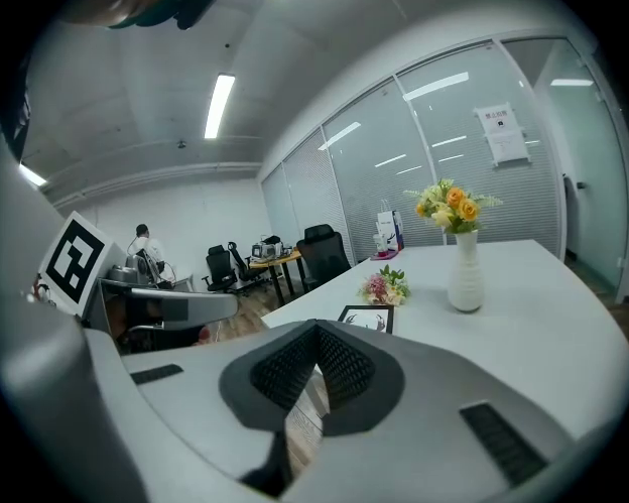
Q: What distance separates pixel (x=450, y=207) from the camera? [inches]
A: 9.1 in
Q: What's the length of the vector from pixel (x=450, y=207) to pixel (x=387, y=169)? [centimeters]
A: 136.0 cm
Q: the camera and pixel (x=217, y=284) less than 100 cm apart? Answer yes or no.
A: no
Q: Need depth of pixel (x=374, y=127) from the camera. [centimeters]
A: 122.2 cm
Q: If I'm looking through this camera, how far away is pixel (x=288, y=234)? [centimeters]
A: 311.6 cm
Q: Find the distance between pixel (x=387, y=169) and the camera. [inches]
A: 51.1 in
